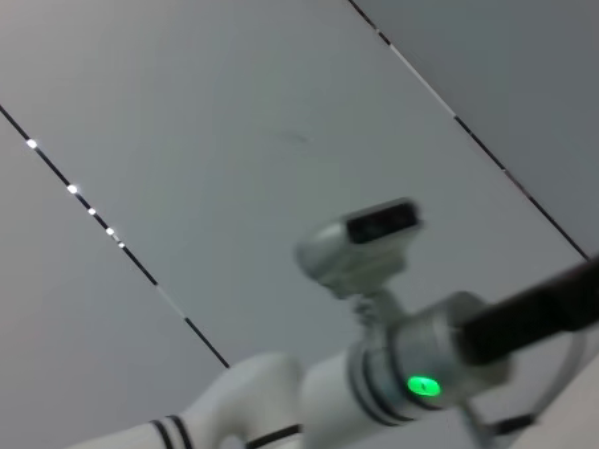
How far away does point (82, 384) sit from the point where this was shot? Roughly is fine. approximately 876 millimetres
What distance is point (8, 207) from the camera at? Roughly is fine. approximately 892 millimetres
Find the distance between point (150, 141) and the camera. Roughly is fine. approximately 926 millimetres
How far back from the lens is point (39, 224)? Roughly is fine. approximately 895 millimetres
What distance separates point (72, 241) from the camera? Roughly is fine. approximately 897 millimetres
In this picture, how far from the camera is point (43, 367)? Roughly is fine. approximately 872 millimetres
